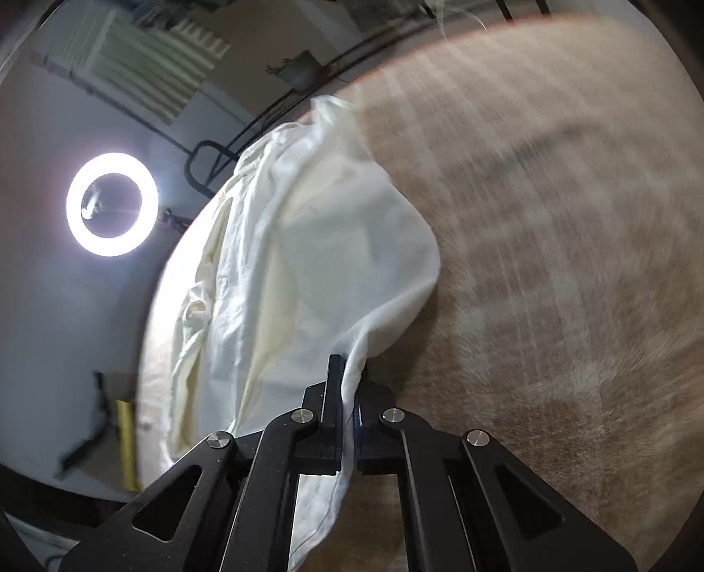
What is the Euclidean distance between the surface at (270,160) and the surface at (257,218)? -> 8.7cm
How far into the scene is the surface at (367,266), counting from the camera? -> 14.6cm
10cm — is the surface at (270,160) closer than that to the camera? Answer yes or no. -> No
